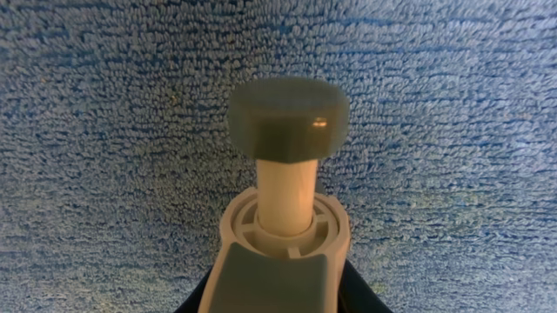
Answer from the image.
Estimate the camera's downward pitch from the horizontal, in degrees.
About 67°.
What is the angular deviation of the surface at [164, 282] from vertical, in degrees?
About 90°.
